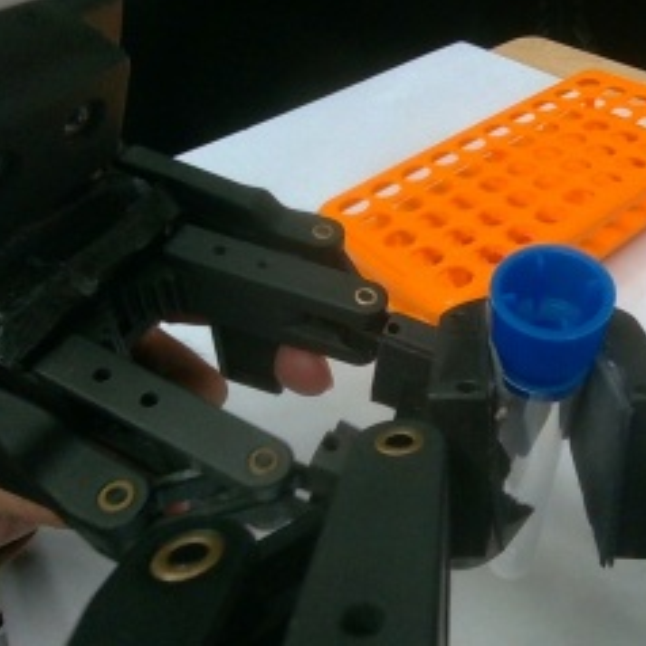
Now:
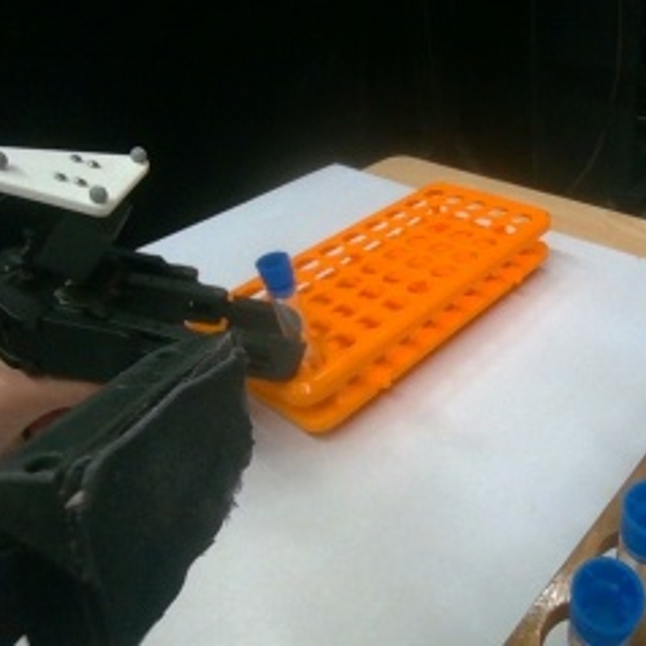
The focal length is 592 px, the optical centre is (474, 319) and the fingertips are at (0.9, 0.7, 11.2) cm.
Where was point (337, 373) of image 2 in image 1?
[484, 293]
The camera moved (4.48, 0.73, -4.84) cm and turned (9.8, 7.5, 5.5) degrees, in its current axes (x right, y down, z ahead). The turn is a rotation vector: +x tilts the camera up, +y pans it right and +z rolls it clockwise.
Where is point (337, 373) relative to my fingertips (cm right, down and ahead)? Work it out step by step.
Same point in image 1: (484, 293)
Lens distortion: small
Without the rotation = (484, 293) rotated by (-9.8, -7.5, -5.5) degrees = (408, 398)
Shift in x = 408 - 337 = 71 px
Pixels from centre = 408 - 474 = -66 px
Depth = (focal length * move right - pixels from centre * move ahead) / shift = (592 * 4.48 - (-66) * (-4.84)) / 71 = (2652.16 - 319.44) / 71 = 2332.72 / 71 = 32.9 cm
Right of the camera = (x - centre x) * depth / focal length = (337 - 474) * 32.9 / 592 = -7.6 cm
Down from the camera = (y - centre y) * depth / focal length = (373 - 319) * 32.9 / 592 = 3.0 cm
From the fingertips = (right, down, depth) - fingertips = (-7.6, 3.0, 32.9) - (0.9, 0.7, 11.2) = (-8.5, 2.3, 21.7) cm
Would closing now pinch that exact spot? no
